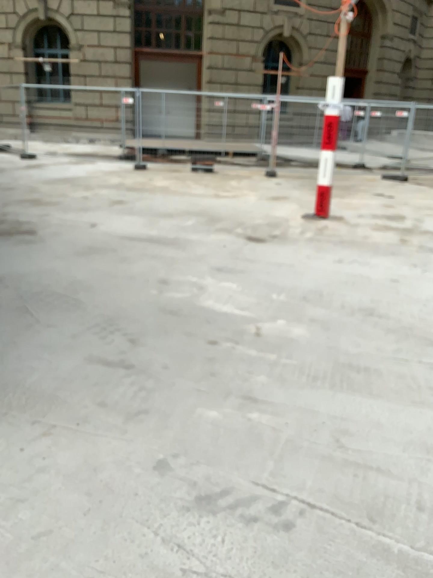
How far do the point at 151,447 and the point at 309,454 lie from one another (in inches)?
28.0

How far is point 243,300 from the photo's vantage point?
157 inches

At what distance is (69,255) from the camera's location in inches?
192

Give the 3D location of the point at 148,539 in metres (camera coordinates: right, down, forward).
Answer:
(-0.24, 0.88, 1.69)

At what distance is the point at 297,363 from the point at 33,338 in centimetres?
168

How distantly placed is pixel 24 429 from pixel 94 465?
435mm

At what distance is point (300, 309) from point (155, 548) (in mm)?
2496

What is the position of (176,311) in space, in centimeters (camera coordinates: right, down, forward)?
(-32, 19, 371)

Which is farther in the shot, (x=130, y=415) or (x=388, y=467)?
(x=130, y=415)

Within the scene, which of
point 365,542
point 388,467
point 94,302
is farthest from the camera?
point 94,302

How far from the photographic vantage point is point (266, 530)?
176cm

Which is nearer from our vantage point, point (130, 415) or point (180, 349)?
point (130, 415)

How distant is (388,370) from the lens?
9.82 ft

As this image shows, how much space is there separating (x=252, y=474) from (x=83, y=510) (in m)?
0.69

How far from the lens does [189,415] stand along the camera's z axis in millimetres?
2430

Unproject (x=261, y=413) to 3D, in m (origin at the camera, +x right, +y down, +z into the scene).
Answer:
(0.23, 0.64, 2.48)

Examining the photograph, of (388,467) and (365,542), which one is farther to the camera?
(388,467)

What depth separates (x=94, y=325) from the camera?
3379 millimetres

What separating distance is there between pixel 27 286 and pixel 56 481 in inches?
93.4

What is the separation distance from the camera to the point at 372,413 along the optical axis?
8.28 feet

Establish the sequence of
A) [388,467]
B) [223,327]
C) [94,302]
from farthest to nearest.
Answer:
[94,302] → [223,327] → [388,467]

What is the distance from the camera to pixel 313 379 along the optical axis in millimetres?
2836

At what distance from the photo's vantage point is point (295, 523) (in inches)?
70.9
